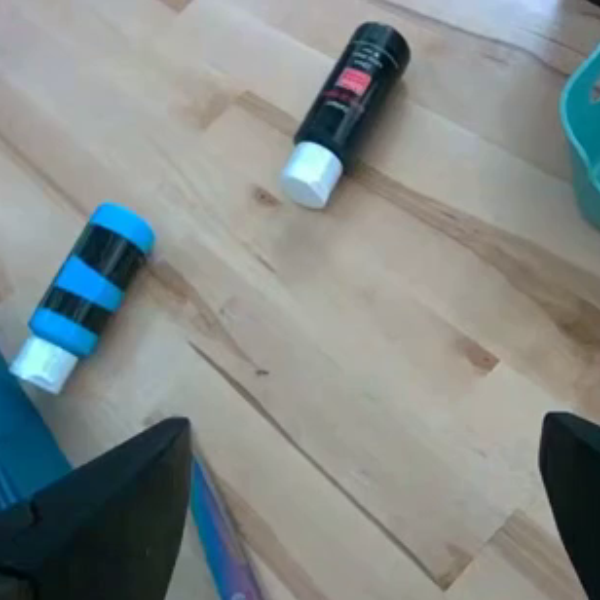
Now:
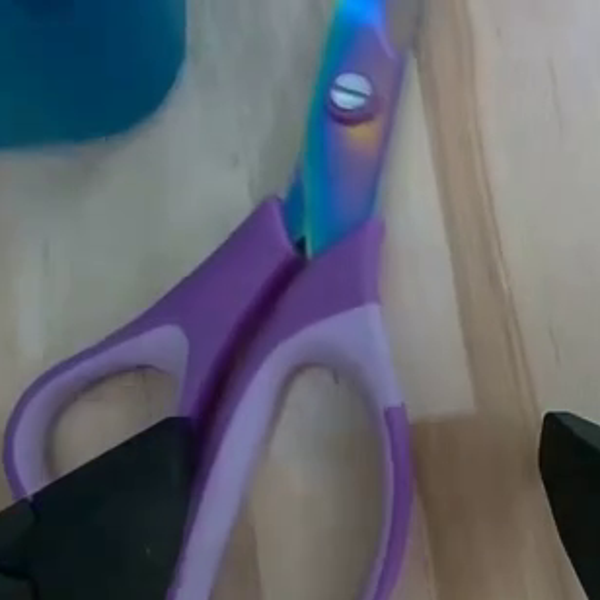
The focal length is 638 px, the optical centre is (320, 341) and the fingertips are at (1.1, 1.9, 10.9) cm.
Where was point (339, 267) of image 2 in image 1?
out of view
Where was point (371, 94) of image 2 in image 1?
[246, 596]
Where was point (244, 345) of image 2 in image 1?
out of view
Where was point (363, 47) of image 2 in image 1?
[233, 576]
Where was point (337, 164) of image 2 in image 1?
out of view
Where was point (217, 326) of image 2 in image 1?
out of view
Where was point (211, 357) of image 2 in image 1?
out of view
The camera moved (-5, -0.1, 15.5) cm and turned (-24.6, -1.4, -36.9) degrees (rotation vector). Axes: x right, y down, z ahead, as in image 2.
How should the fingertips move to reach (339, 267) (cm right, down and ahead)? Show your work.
Match in image 1: out of view, so can't triangulate
Depth: about 10.9 cm
Right of the camera = (x - centre x) * depth / focal length = (339 - 320) * 10.9 / 638 = 0.3 cm
Down from the camera = (y - centre y) * depth / focal length = (267 - 341) * 10.9 / 638 = -1.3 cm
Offset = (right, down, depth) - fingertips = (0.3, -1.3, 10.9) - (1.1, 1.9, 10.9) = (-0.8, -3.2, 0.0) cm
Between the fingers? no
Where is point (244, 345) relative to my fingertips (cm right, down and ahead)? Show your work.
Match in image 1: out of view, so can't triangulate
Depth: about 11.1 cm
Right of the camera = (x - centre x) * depth / focal length = (244 - 320) * 11.1 / 638 = -1.3 cm
Down from the camera = (y - centre y) * depth / focal length = (345 - 341) * 11.1 / 638 = 0.1 cm
Offset = (right, down, depth) - fingertips = (-1.3, 0.1, 11.1) - (1.1, 1.9, 10.9) = (-2.4, -1.8, 0.2) cm
Between the fingers? maybe
